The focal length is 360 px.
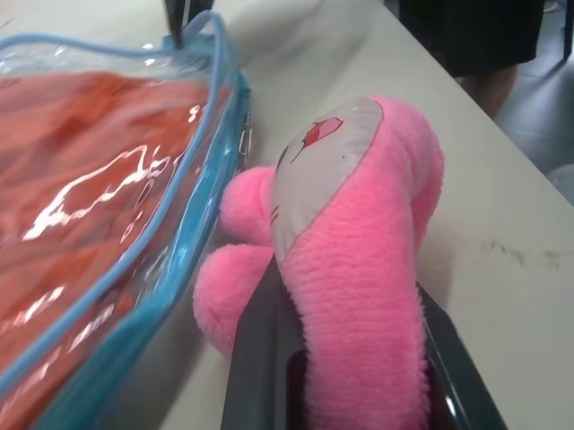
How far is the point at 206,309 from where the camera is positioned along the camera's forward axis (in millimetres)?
87

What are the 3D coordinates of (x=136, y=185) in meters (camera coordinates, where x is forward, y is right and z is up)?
(0.140, -0.060, 0.012)

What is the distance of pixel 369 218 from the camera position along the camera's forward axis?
59 millimetres

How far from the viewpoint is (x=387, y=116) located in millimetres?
73

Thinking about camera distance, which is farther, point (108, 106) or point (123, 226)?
point (108, 106)

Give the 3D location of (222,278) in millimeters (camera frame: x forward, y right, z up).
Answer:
(88, -16, -16)

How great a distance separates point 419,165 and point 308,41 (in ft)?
0.80

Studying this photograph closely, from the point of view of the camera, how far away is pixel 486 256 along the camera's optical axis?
0.453 ft

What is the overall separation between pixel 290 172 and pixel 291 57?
21.8cm

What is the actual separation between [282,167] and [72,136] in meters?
0.13

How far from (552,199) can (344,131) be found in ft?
0.44

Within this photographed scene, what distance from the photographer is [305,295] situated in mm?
60

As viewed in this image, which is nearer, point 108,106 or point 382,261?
point 382,261

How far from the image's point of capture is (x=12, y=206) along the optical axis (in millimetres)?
135

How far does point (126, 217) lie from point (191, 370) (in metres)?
0.06

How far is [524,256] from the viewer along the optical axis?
0.14 meters

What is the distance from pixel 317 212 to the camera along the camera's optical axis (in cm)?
6.2

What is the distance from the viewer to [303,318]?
0.197ft

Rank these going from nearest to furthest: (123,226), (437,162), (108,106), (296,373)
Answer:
(296,373), (437,162), (123,226), (108,106)

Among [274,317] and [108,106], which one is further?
[108,106]

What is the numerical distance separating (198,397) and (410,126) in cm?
10.2

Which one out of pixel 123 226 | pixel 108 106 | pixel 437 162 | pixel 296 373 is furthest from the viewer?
pixel 108 106

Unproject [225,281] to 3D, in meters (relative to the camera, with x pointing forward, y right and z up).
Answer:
(0.088, -0.015, -0.016)
